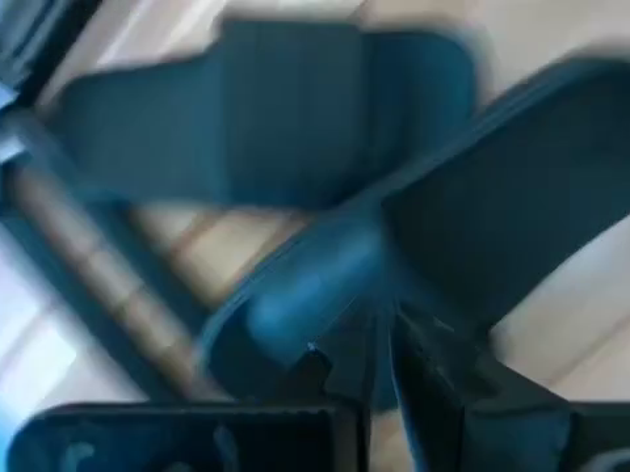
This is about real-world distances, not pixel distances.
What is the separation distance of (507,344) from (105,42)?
0.311 meters

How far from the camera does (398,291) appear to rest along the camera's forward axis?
16.9 cm

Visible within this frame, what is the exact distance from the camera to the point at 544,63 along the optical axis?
209 millimetres

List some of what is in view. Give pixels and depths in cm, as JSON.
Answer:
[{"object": "black slide", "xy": [470, 224], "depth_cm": 17.8}]

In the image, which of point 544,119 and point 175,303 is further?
point 175,303

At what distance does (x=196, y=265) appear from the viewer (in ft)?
0.909

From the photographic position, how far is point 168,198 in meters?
0.239

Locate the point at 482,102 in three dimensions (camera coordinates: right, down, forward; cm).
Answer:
(8.8, -7.0, 21.9)

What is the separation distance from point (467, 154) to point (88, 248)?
0.244 metres

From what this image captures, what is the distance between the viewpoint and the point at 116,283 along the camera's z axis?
0.282 meters

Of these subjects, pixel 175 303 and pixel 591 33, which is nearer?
pixel 591 33

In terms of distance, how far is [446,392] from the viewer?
0.200 feet

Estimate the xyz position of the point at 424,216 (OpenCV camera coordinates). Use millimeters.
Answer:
(46, -8, 175)

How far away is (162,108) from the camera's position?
9.18 inches

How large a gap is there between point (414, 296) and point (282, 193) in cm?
7.7

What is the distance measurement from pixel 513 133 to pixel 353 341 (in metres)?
0.127

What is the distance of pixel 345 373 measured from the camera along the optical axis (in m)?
0.065

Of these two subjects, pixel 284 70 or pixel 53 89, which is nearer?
pixel 284 70
